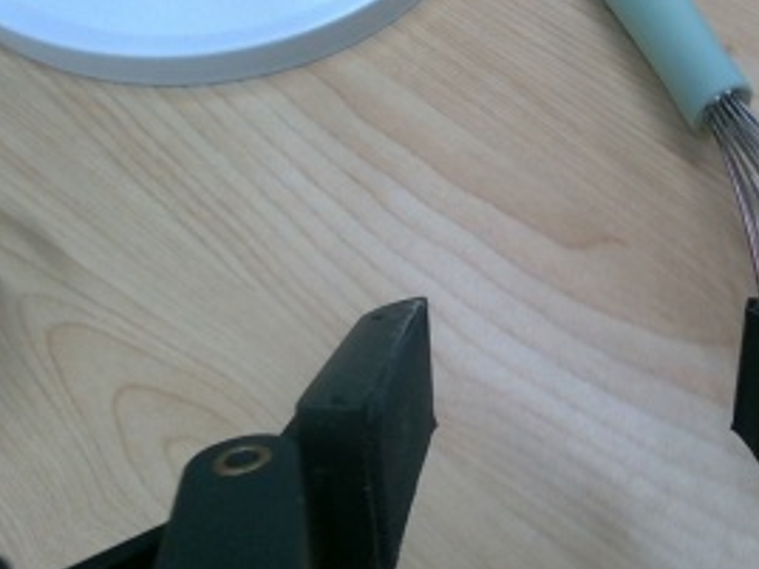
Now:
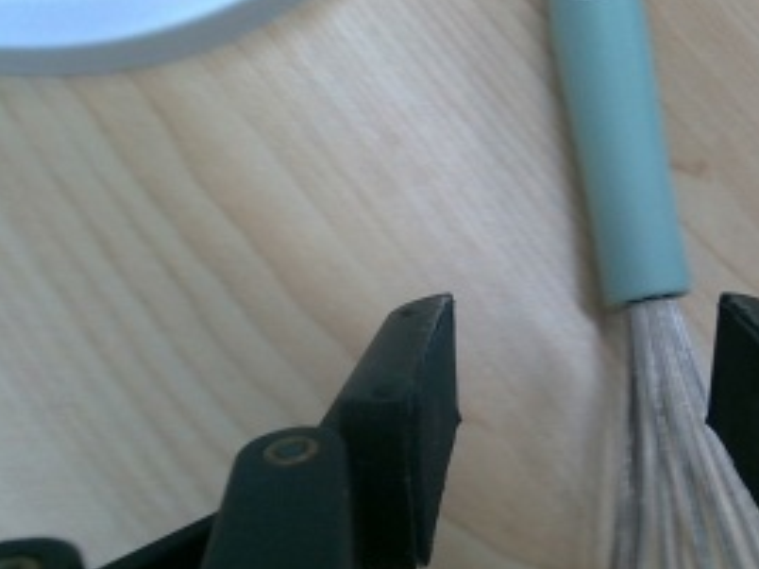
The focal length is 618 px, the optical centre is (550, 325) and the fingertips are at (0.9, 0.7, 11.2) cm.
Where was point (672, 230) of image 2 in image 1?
[722, 50]
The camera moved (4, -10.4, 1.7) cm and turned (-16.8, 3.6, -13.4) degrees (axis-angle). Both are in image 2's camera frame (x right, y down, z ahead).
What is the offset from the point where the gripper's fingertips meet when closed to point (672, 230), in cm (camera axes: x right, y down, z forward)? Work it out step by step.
Match in image 1: (722, 50)
Lens distortion: small
Without the rotation = (722, 50) rotated by (16.8, -3.6, 13.4) degrees = (801, -141)
Parallax in y = -141 − 230 = -371 px
Pixels from centre = -141 − 325 = -466 px
Depth = (focal length × move down − pixels from centre × move ahead) / parallax = (618 × (-10.4) − (-466) × 1.7) / (-371) = (-6427.2 − (-792.2)) / (-371) = -5635 / (-371) = 15.2 cm
Right of the camera = (x − centre x) × depth / focal length = (672 − 550) × 15.2 / 618 = 3.0 cm
Down from the camera = (y − centre y) × depth / focal length = (230 − 325) × 15.2 / 618 = -2.3 cm
Offset = (right, down, depth) − fingertips = (3.0, -2.3, 15.2) − (0.9, 0.7, 11.2) = (2.1, -3.0, 4.0) cm
Is that point where the fingertips would close? no
